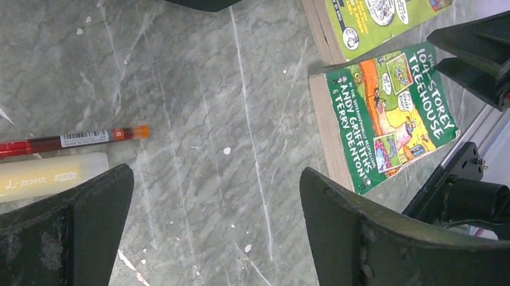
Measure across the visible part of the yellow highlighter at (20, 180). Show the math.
Real size: about 2.3 cm
Endpoints: (17, 162), (23, 198)
Size in pixels = sqrt((23 - 17)^2 + (198 - 162)^2) = 36 px
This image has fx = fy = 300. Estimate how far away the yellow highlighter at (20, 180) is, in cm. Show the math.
Distance from the camera = focal length * real size / size in pixels = 300 * 2.3 / 36 = 19.2 cm
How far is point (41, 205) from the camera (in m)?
0.091
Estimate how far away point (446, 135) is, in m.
0.369
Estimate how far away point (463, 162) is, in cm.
44.3
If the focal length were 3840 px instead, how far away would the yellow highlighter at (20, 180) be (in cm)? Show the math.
Distance from the camera = focal length * real size / size in pixels = 3840 * 2.3 / 36 = 245.3 cm
